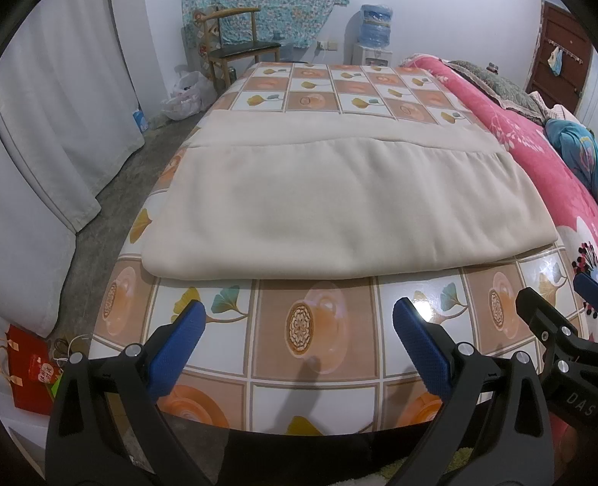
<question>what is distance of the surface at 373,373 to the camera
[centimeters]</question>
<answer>about 15.1cm</answer>
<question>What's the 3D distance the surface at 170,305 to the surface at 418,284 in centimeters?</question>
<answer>about 22.0cm</answer>
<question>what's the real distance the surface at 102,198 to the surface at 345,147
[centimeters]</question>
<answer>about 135.6cm</answer>
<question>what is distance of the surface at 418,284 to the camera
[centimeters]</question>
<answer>about 18.8cm</answer>
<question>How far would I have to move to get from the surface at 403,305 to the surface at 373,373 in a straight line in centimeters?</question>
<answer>about 8.7cm</answer>
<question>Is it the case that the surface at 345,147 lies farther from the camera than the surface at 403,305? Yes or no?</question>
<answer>yes</answer>
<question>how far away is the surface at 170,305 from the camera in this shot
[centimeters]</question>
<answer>about 18.1cm</answer>
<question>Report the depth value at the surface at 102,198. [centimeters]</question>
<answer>about 94.4cm</answer>
